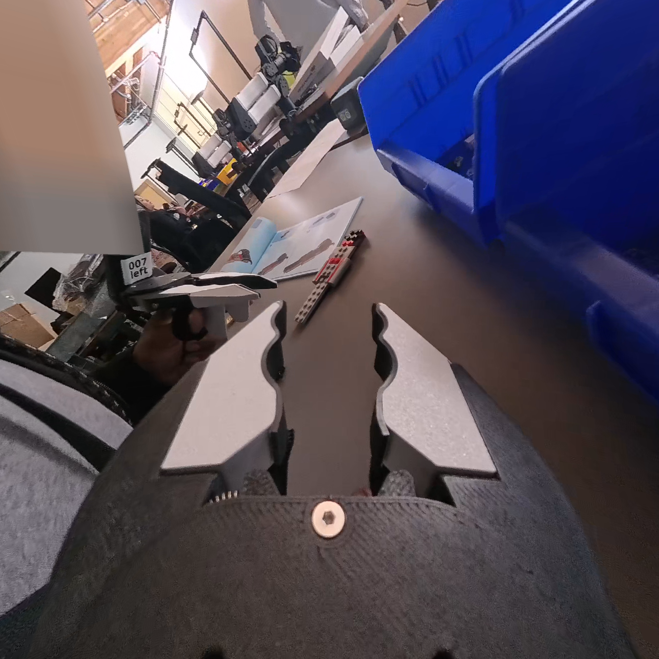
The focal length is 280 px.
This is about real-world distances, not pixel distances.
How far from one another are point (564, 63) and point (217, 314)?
28.4 centimetres

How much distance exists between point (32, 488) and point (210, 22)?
197.68 inches

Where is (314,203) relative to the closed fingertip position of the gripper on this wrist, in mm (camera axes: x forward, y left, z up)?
(311, 23, 197)

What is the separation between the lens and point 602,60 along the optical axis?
0.308 ft

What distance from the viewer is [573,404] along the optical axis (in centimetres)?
11.8

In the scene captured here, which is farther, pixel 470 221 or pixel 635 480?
pixel 470 221

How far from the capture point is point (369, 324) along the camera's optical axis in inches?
8.74

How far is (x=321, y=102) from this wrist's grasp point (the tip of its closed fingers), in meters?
1.302

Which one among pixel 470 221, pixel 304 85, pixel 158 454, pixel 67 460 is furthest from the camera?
pixel 304 85

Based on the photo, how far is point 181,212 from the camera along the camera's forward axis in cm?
238.1

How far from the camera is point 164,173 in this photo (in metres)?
1.207

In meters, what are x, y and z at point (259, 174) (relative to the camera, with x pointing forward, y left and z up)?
(1.248, 0.315, 0.701)

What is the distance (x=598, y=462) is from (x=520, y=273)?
0.345 ft

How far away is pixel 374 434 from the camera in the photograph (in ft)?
0.258

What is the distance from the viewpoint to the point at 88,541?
0.164ft

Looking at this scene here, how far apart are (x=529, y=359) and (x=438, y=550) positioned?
124mm

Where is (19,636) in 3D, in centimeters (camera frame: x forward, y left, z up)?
(10.8, 12.1, -12.0)

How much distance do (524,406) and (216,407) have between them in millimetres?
133

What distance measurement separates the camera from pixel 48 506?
0.499ft

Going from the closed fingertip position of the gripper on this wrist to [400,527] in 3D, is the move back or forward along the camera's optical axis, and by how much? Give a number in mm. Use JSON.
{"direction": "back", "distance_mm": 103}

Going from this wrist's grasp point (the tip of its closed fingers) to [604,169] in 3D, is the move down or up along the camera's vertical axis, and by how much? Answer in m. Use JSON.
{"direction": "up", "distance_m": 0.052}

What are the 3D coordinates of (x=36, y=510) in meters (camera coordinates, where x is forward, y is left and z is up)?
(0.147, 0.156, -0.096)

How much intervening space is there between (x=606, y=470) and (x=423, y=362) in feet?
0.265

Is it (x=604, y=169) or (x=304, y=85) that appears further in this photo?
(x=304, y=85)

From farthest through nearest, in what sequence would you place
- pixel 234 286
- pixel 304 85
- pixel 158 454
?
pixel 304 85, pixel 234 286, pixel 158 454

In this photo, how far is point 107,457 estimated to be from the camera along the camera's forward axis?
20.8 centimetres
